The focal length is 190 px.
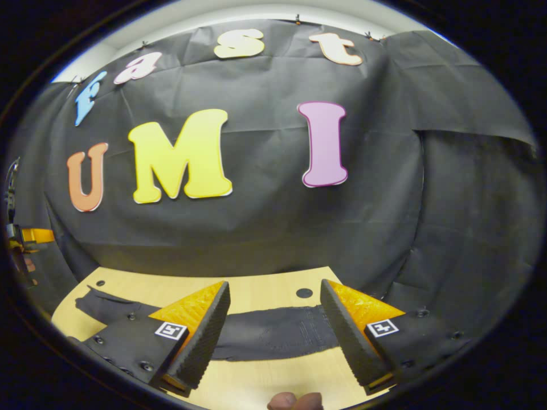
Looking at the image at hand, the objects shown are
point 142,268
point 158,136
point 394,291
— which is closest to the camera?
point 158,136

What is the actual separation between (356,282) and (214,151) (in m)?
0.778

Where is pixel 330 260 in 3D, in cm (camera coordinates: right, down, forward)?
(22.2, 24.5, 65.6)

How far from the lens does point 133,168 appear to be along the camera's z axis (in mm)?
469

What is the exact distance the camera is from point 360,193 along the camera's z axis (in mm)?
583

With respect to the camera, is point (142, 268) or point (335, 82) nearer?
point (335, 82)

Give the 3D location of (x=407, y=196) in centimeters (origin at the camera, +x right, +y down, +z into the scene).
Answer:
(52.3, -4.1, 56.7)

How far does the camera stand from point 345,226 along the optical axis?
612mm

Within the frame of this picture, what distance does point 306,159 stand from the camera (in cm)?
52.5

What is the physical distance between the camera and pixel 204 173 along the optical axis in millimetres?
501

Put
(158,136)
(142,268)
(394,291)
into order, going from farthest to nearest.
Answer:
(394,291) → (142,268) → (158,136)

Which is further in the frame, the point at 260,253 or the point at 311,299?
the point at 260,253

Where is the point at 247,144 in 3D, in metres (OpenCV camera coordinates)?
(-0.075, -0.201, 0.500)

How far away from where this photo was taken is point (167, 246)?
1.770 feet

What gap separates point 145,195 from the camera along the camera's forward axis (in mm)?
491

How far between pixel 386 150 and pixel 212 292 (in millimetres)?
699

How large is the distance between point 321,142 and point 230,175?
0.299 metres

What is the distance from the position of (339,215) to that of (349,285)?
364mm

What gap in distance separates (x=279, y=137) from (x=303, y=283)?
1.811 ft

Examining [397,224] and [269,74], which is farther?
[397,224]

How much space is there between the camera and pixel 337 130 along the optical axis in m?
0.515

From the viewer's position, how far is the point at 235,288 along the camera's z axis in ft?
1.836

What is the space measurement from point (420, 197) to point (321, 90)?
607 millimetres
